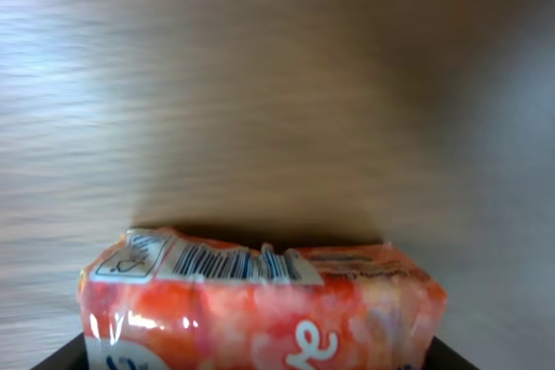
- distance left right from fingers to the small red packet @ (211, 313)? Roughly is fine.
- Left: 7 mm
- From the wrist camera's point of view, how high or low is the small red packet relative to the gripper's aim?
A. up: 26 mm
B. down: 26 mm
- A. up: 26 mm
